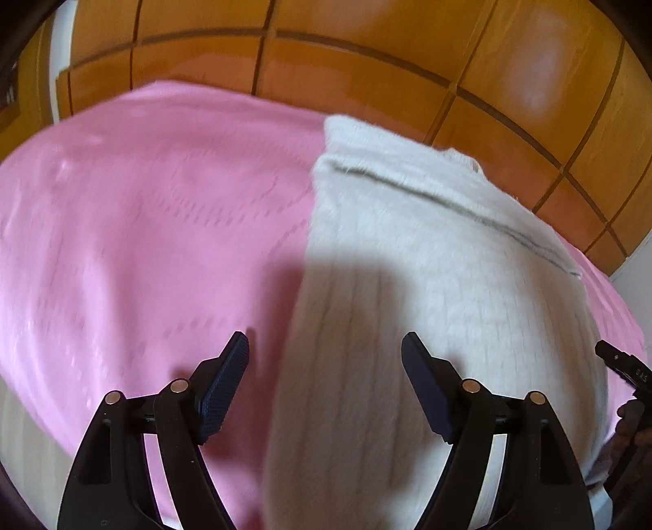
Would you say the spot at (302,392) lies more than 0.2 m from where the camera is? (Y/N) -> N
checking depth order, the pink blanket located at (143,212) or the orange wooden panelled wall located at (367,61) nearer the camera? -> the pink blanket
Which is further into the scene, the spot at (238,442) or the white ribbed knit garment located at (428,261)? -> the white ribbed knit garment located at (428,261)
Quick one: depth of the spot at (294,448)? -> approx. 9.8 cm
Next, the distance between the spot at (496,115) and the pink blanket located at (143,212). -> approx. 63.7 cm
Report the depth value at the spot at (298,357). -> approx. 12.9 cm
